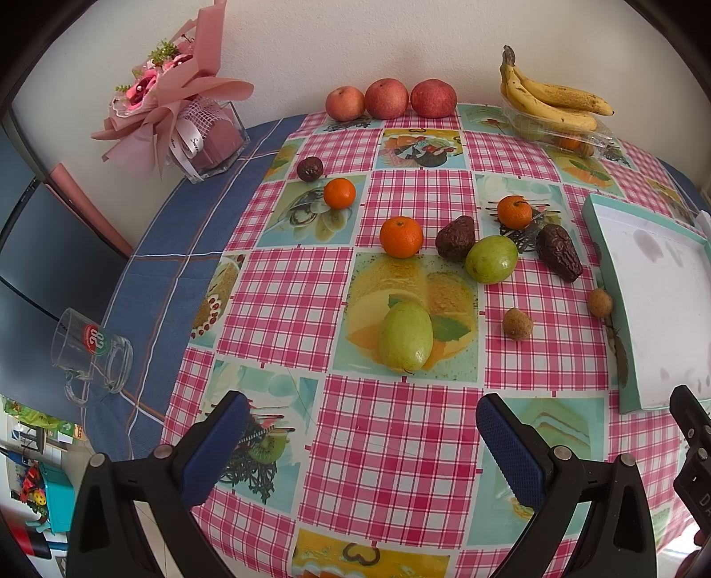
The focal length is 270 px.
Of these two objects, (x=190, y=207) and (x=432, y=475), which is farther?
(x=190, y=207)

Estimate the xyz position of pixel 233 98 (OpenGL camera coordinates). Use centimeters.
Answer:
(-17.3, 29.1, -25.5)

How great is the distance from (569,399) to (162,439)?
38.0 centimetres

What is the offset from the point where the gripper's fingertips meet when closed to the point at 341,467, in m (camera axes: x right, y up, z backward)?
(-0.013, -0.077, -0.045)

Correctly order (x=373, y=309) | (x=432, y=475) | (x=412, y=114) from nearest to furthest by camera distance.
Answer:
(x=432, y=475)
(x=373, y=309)
(x=412, y=114)

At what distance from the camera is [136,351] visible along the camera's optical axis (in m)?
0.273

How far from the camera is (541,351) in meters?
0.181

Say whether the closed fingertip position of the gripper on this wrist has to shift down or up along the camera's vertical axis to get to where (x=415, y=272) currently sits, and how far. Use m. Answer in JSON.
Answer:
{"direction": "up", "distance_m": 0.071}

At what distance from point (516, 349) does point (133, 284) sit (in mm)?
524

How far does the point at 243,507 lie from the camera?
168 mm

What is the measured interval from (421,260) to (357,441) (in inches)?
6.39

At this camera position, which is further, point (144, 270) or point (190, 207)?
point (190, 207)

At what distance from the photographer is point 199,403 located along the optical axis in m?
0.221

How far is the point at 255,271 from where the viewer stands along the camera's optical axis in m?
0.276

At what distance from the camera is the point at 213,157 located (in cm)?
38.0

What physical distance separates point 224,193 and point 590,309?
50.0 cm

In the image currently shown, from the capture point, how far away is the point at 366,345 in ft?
0.706

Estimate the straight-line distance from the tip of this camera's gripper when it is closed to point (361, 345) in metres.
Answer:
0.086

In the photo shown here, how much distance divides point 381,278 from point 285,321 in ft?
0.309

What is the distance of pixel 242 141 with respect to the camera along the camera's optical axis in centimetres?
42.6

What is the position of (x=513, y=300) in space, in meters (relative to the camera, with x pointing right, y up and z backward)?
(0.129, 0.010, -0.205)

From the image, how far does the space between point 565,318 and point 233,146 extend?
569 mm

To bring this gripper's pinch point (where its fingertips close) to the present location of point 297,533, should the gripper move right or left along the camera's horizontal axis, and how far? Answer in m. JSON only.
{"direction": "left", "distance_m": 0.047}

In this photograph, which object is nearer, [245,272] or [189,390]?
[189,390]

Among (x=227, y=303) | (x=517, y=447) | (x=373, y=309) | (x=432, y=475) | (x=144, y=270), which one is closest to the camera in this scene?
(x=517, y=447)

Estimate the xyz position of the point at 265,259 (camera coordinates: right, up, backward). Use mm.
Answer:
(-102, 58, -279)

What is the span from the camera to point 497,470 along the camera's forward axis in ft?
0.495
